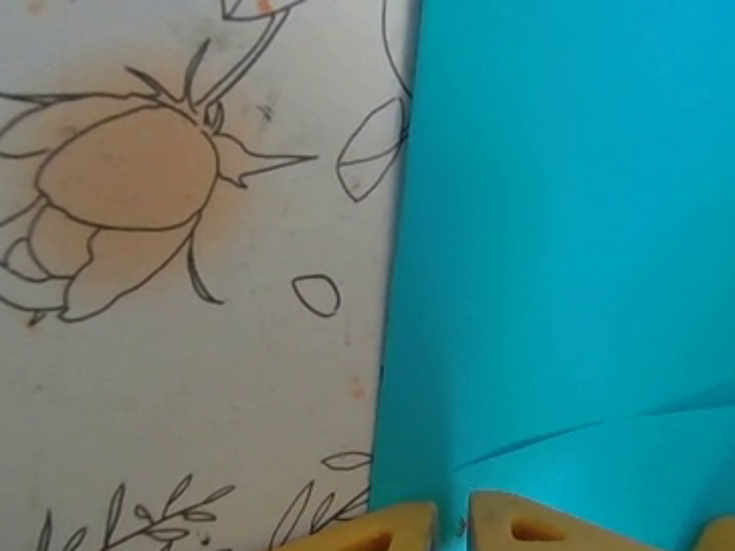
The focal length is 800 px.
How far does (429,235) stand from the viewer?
8.0cm

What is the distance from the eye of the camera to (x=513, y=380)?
9.4cm

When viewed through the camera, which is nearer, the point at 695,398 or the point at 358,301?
the point at 358,301

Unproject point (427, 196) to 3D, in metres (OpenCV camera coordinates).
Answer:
(0.006, -0.008, 0.079)

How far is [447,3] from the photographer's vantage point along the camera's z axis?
0.238 feet

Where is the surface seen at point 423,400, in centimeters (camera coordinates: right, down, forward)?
(0.6, 1.4, 8.7)

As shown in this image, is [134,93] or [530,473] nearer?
[134,93]

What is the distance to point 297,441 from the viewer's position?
0.260 feet

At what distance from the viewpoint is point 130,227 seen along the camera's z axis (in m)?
0.062

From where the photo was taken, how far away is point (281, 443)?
0.078 meters

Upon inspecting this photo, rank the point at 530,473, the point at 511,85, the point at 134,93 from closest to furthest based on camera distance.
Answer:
1. the point at 134,93
2. the point at 511,85
3. the point at 530,473

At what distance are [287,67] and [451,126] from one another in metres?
0.019

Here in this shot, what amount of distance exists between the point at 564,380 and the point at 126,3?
6.9 centimetres

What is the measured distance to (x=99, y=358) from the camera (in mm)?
64

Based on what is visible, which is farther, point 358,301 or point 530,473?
point 530,473

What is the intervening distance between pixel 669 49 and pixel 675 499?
0.069 m

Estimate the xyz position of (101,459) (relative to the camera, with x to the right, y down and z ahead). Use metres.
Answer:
(-0.021, 0.015, 0.067)

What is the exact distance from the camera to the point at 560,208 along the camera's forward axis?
90 mm

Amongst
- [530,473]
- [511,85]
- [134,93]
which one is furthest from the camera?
[530,473]

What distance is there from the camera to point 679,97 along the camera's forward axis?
0.096 metres

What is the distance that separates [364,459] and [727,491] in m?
0.072
